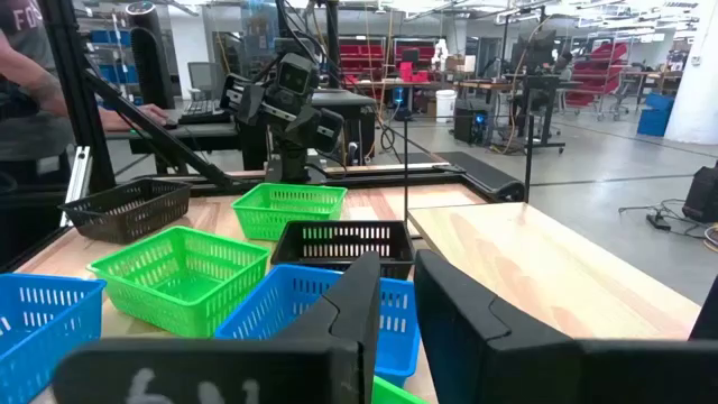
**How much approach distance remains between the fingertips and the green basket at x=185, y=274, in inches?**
Around 11.8 inches

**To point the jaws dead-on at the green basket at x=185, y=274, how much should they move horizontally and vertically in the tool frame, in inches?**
Left 9.2 inches / down 7.4 inches

